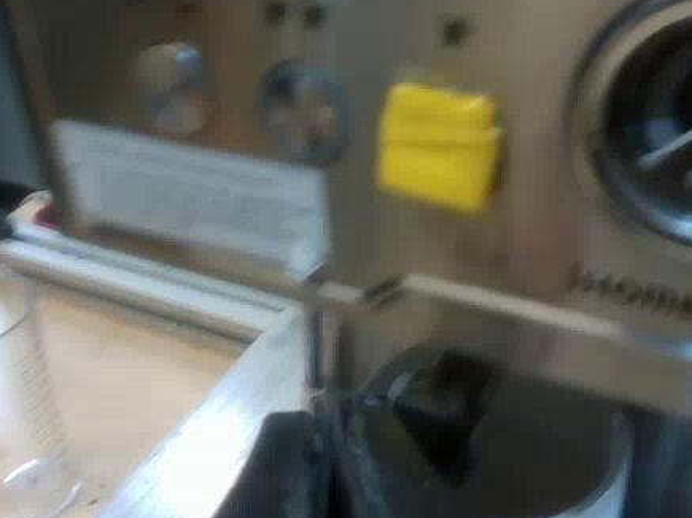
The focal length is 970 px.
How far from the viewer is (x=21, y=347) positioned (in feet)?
1.384

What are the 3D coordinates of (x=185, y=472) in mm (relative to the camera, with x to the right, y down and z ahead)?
(-69, 92, 415)

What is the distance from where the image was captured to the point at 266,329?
545 mm

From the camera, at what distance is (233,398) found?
0.454 metres

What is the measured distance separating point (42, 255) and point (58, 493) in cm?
20.9

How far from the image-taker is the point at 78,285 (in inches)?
23.75

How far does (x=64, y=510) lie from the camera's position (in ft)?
1.523

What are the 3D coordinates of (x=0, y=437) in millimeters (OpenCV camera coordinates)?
(-153, 79, 427)

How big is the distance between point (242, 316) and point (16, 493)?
16.6 cm

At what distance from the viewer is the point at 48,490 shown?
17.78 inches

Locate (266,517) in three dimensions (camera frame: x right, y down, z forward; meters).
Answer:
(-0.007, 0.024, 0.089)

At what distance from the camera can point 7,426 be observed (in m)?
0.427

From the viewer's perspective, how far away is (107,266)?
24.00 inches

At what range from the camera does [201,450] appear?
1.399 ft

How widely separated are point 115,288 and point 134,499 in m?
0.208
